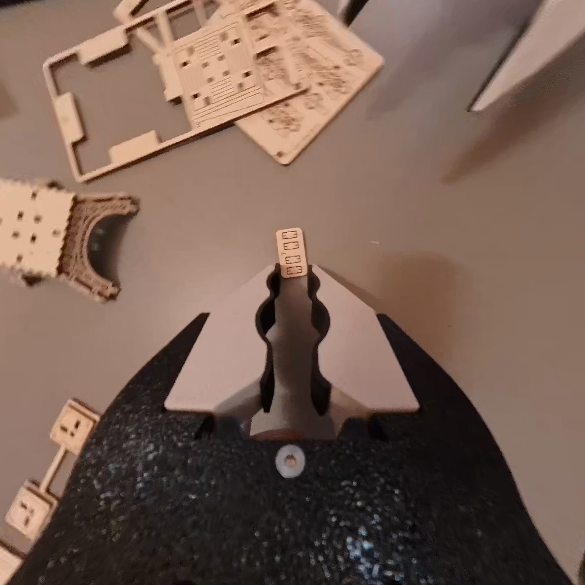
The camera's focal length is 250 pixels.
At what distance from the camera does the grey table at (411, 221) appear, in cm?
15.1 cm, roughly.
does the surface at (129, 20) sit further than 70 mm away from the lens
Yes.
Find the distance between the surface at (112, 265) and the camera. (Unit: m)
0.164 m or so.
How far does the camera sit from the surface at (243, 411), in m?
0.069 m or so.
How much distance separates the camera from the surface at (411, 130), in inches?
Its depth is about 6.0 in.
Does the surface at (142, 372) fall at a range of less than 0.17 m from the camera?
Yes.
